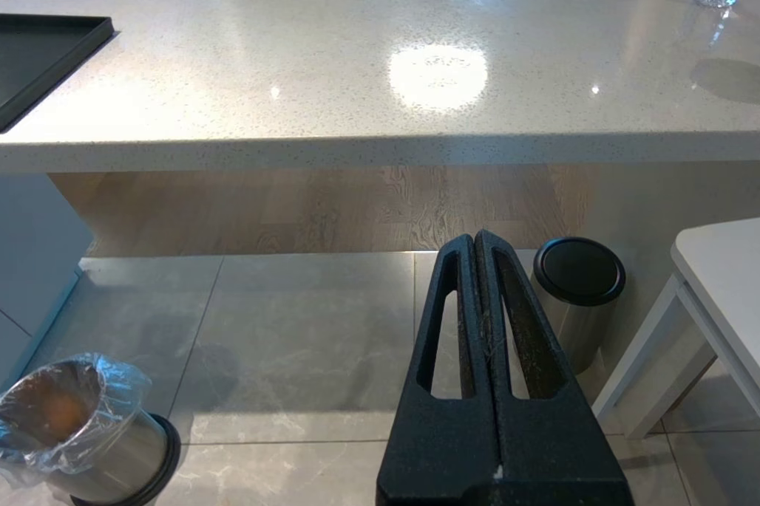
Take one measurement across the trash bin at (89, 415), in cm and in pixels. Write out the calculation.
Actual size ≈ 24.4 cm
Endpoints: (62, 489), (110, 359)
Apparent size = √((110 − 62)² + (489 − 359)²) = 139 px
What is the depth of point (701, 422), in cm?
112.2
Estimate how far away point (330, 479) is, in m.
1.026
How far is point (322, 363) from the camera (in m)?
1.204
